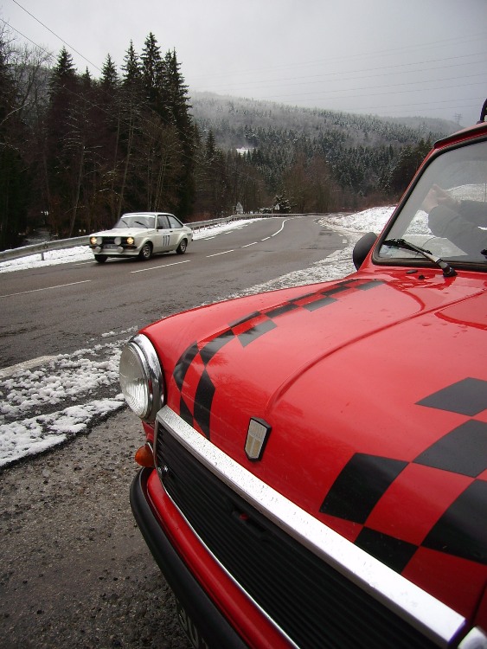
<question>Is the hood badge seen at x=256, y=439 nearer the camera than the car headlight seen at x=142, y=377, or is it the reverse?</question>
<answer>The hood badge</answer>
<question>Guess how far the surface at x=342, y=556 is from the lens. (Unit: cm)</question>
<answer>78.3 centimetres</answer>
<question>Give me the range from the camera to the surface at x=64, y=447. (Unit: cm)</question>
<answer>132.7 centimetres</answer>
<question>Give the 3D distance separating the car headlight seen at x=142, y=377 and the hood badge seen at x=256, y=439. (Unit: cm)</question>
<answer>27.8 centimetres</answer>
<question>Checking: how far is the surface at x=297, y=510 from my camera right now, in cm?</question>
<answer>81.7 centimetres</answer>
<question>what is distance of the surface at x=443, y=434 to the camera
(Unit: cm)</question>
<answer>79.0 centimetres</answer>
